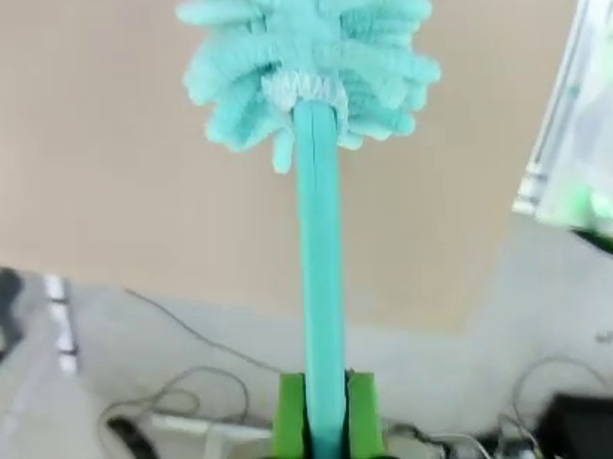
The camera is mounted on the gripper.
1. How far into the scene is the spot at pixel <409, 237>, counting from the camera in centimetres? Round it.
46
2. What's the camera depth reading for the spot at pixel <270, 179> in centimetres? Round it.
44
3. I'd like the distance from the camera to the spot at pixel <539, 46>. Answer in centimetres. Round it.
37
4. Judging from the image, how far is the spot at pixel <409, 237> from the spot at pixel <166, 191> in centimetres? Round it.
21
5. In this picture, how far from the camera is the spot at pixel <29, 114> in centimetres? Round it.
41
